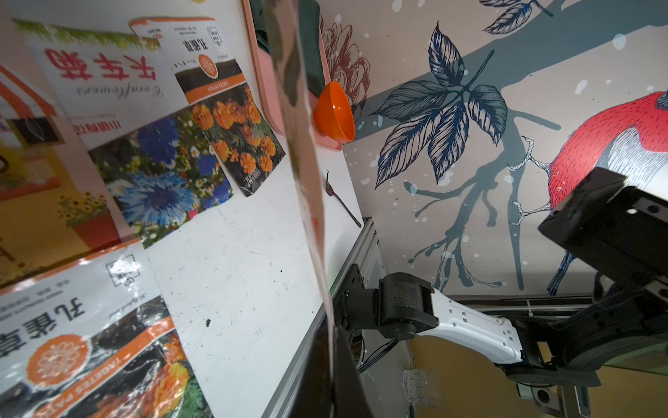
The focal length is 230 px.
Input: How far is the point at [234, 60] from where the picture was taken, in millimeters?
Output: 300 mm
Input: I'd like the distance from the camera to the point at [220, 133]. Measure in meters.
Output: 0.252 m
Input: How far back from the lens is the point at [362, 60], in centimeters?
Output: 59.3 cm
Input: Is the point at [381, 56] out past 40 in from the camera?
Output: No
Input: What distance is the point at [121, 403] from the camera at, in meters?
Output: 0.149 m
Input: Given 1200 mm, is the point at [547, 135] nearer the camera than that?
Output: Yes
